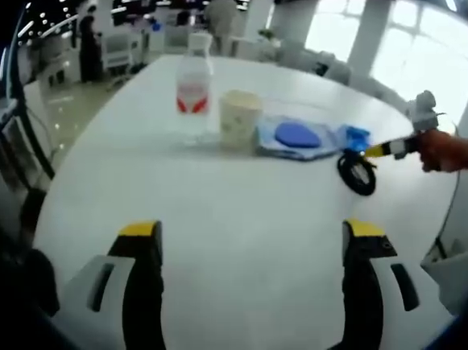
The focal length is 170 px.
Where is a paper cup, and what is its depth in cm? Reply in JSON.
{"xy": [242, 117], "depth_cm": 25.0}
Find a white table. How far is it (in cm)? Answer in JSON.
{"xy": [227, 229], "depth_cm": 18.1}
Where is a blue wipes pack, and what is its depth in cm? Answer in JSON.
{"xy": [354, 137], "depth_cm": 39.0}
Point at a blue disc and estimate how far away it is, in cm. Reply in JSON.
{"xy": [295, 137], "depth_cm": 33.4}
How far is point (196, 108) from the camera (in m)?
0.224
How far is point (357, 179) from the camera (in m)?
0.283
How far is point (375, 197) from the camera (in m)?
0.269
